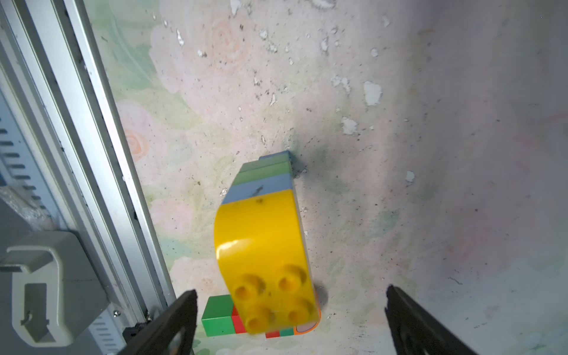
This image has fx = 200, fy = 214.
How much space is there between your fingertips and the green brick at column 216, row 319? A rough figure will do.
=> roughly 21 cm
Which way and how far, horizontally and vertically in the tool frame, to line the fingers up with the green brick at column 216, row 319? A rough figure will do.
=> 9 cm to the left; 17 cm down
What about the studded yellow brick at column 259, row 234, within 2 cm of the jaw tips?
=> nope
